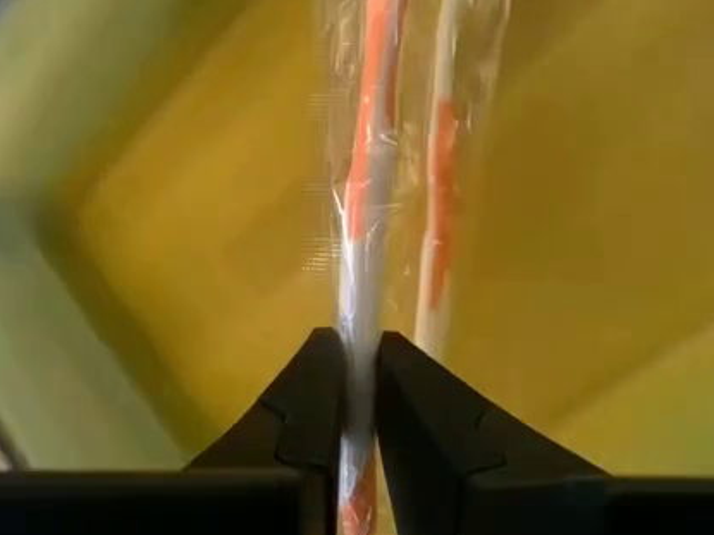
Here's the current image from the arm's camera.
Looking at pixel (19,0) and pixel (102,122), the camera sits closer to pixel (19,0).
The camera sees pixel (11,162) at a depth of 17.6 cm.
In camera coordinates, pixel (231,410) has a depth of 18.9 cm.
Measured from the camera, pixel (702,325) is 15.2 cm away.
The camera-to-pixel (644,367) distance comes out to 15.6 cm.
